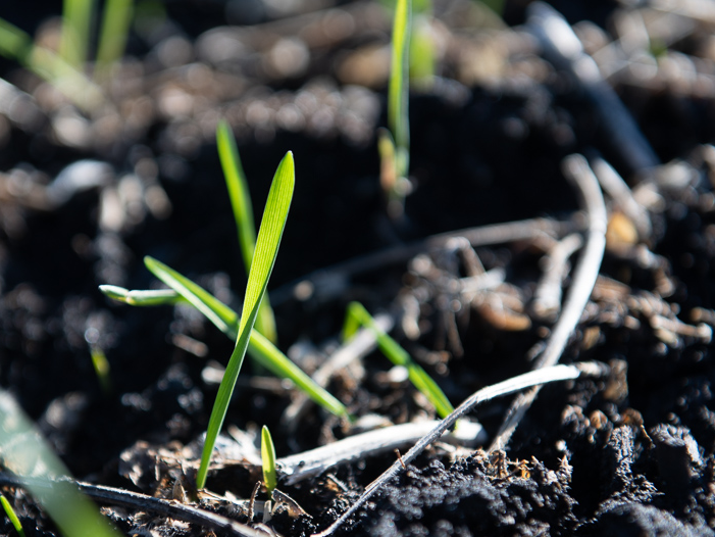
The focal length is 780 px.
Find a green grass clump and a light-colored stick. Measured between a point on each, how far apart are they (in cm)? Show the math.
Green grass clump: pixel (251, 298), depth: about 11.1 cm
Light-colored stick: pixel (574, 293), depth: about 13.9 cm
Gap across the image: about 5.7 cm
Depth gap = 13.9 - 11.1 = 2.8 cm
Distance = sqrt(gap across the image^2 + depth gap^2) = sqrt(5.7^2 + 2.8^2) = 6.4 cm
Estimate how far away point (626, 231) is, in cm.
15.2
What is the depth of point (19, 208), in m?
0.180
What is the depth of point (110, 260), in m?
0.163
